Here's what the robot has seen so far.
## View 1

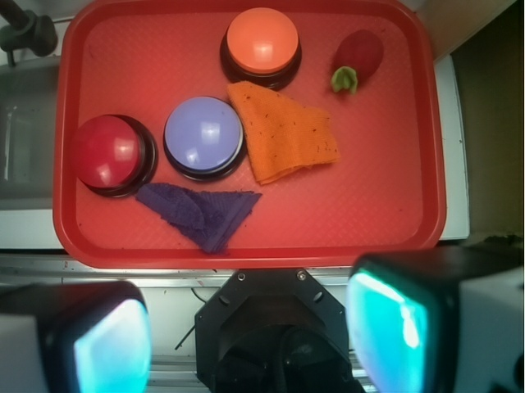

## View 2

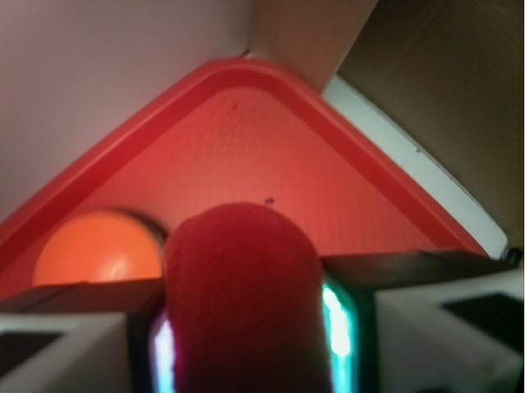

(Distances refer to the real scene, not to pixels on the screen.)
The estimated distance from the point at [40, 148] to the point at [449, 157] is 291mm.
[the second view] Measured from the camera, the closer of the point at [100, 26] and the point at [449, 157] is the point at [100, 26].
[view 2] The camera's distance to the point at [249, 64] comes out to 204mm.
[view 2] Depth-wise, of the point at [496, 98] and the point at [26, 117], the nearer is the point at [26, 117].
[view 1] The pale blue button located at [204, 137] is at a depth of 264mm.
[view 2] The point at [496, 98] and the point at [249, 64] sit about 170mm from each other.
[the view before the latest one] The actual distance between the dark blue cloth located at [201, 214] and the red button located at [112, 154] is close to 104mm.
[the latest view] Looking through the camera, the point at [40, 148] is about 149mm away.
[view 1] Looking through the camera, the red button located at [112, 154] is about 257mm away.
